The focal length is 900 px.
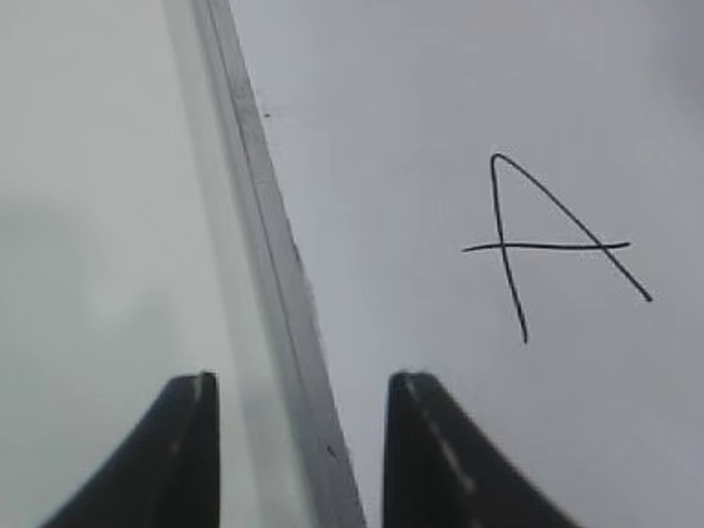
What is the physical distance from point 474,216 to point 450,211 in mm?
11

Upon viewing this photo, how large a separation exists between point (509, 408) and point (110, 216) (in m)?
0.191

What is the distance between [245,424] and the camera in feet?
1.148

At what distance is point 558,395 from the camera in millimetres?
365

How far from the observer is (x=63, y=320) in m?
0.369

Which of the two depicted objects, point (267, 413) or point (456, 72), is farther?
point (456, 72)

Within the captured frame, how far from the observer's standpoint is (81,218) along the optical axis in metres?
0.400

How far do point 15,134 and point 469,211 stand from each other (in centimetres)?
22.0

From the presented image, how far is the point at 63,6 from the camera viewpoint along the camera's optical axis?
480 millimetres

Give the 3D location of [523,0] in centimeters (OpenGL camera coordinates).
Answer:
(9.5, 14.7, -50.2)

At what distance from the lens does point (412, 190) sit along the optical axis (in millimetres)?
419

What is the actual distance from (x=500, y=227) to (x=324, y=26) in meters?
0.155

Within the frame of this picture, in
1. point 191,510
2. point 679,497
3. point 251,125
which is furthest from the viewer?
point 251,125

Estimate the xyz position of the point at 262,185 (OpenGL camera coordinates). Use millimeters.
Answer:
(-42, 37, -414)

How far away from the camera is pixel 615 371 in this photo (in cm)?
37.3

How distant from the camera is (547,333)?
14.98 inches

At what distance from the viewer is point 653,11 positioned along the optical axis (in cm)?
50.2

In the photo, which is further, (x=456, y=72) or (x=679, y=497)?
(x=456, y=72)

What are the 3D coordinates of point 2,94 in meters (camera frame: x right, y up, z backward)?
(-0.176, 0.086, -0.440)

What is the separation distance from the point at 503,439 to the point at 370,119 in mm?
172

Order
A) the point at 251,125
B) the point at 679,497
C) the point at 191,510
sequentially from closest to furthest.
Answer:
1. the point at 191,510
2. the point at 679,497
3. the point at 251,125

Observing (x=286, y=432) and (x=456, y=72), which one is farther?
(x=456, y=72)

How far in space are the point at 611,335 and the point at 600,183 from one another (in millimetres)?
82
